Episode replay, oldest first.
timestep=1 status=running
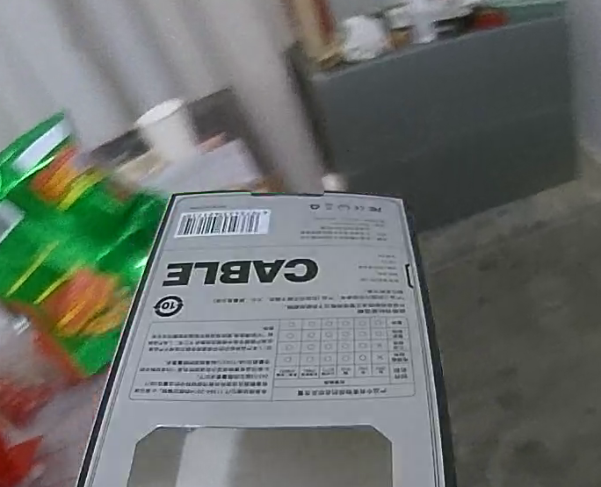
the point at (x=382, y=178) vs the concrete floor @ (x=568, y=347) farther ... the point at (x=382, y=178)
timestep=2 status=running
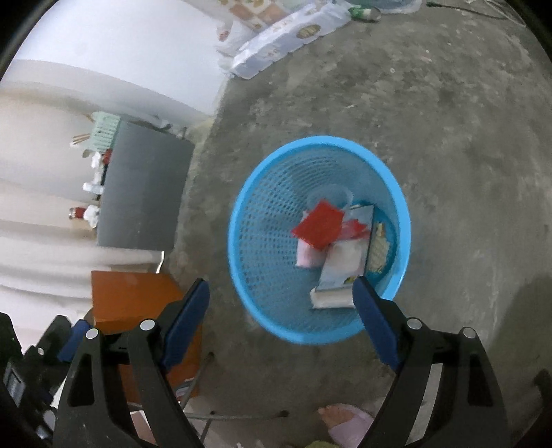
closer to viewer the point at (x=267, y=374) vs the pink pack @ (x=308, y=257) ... the pink pack @ (x=308, y=257)
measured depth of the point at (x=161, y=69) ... 62.6 cm
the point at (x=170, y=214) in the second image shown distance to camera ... 91.4 cm
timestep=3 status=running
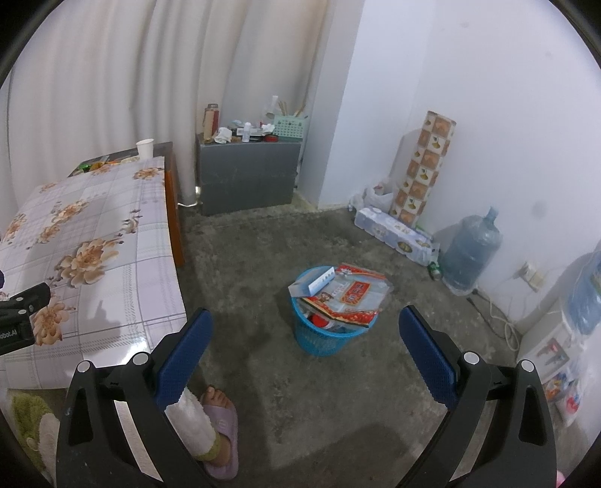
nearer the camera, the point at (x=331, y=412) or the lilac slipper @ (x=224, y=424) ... the lilac slipper @ (x=224, y=424)
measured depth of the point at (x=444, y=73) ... 90.9 cm
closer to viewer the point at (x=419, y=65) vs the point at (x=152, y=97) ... the point at (x=152, y=97)
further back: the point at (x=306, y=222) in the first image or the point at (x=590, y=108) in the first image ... the point at (x=590, y=108) in the first image
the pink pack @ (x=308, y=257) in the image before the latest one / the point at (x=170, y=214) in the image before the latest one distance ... 78.9 cm
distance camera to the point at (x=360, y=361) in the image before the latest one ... 35.8 cm
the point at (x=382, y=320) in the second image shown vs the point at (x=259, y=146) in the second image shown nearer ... the point at (x=382, y=320) in the second image shown
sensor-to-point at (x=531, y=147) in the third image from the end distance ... 108.2 cm
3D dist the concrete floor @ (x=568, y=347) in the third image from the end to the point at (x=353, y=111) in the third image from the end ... 54.7 cm
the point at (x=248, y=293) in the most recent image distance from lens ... 81.6 cm
